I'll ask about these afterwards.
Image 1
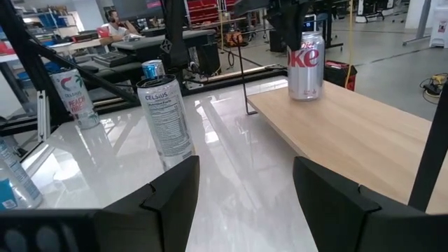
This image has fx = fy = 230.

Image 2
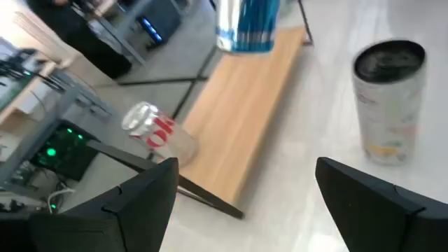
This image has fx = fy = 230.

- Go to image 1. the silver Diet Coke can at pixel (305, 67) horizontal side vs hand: right
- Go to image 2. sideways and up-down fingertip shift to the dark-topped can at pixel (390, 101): 14.1 centimeters to the right; 0.7 centimeters up
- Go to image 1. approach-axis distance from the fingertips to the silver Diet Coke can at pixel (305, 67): 33.6 centimeters
